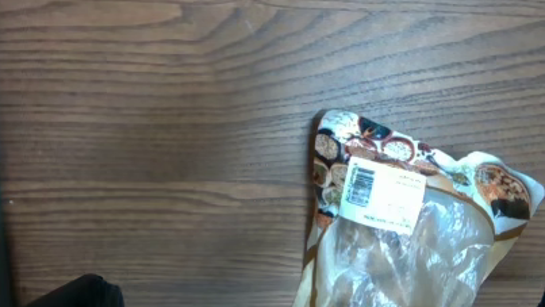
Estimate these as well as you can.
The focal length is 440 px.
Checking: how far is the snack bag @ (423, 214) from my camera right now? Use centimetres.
27.2
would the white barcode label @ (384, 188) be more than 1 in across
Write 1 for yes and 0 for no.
1
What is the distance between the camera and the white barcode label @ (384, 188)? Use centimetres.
27.1
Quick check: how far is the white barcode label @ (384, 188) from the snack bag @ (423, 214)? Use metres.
0.029
